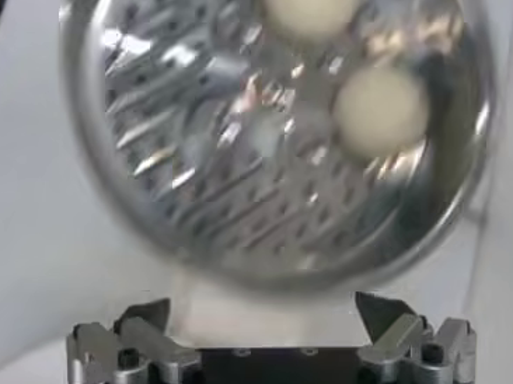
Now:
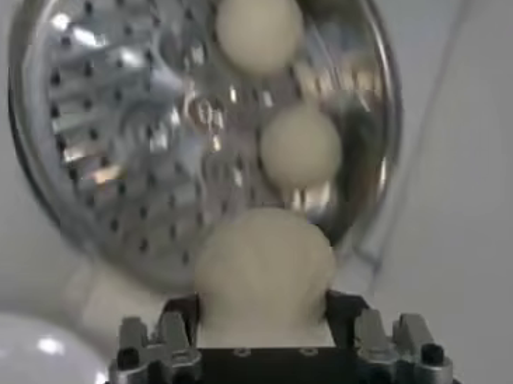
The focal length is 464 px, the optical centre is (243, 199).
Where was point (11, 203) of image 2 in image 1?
[98, 225]
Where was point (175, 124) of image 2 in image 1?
[239, 112]
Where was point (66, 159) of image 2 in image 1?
[139, 173]
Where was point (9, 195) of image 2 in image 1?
[93, 217]
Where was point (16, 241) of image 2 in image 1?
[108, 261]
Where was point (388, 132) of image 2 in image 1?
[480, 75]
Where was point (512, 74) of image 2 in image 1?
out of view
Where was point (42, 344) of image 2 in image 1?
hidden
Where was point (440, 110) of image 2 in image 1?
out of view
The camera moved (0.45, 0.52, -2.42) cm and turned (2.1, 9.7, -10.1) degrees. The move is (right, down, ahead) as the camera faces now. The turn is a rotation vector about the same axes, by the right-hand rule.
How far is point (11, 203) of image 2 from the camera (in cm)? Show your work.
Same point in image 1: (98, 225)
Lens distortion: small
With the camera's turn undone = (98, 225) rotated by (-2.1, -9.7, 10.1) degrees = (2, 210)
Disparity in x = 2 − 11 = -9 px, too small to triangulate
Estimated depth ≈ 45.2 cm
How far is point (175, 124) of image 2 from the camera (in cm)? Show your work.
Same point in image 1: (239, 112)
Lens distortion: small
With the camera's turn undone = (239, 112) rotated by (-2.1, -9.7, 10.1) degrees = (174, 122)
Disparity in y = 122 − 124 = -2 px, too small to triangulate
Estimated depth ≈ 37.5 cm
